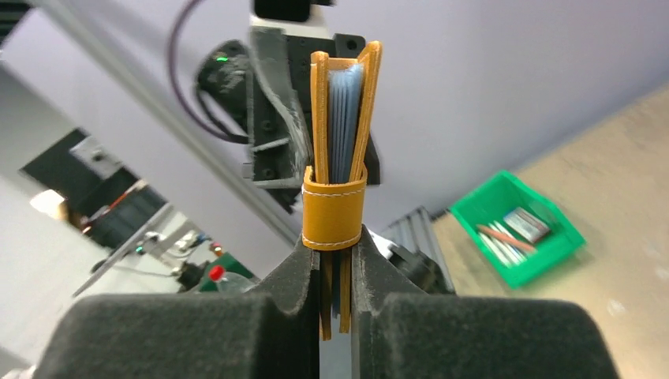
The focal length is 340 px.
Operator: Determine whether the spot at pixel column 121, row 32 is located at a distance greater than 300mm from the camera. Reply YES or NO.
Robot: YES.
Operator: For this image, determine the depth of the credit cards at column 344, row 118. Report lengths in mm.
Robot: Approx. 100mm.
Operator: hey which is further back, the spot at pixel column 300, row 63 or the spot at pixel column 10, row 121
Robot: The spot at pixel column 10, row 121.
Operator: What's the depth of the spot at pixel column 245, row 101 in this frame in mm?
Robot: Approx. 292mm.
